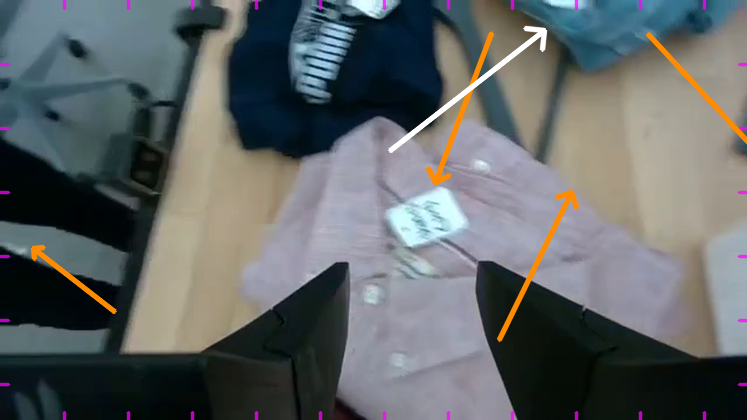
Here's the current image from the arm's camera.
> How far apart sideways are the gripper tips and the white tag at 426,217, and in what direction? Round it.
right by 0.03 m
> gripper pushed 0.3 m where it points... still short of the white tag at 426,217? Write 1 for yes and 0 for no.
0
